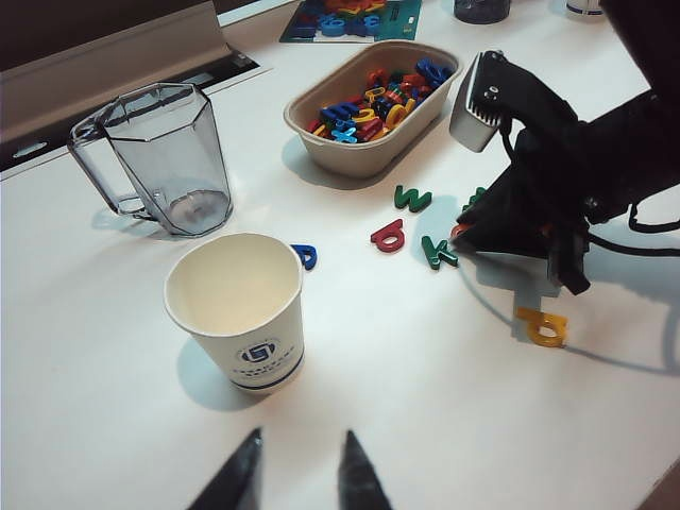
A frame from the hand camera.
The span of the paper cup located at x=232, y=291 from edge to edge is 2.7 in.
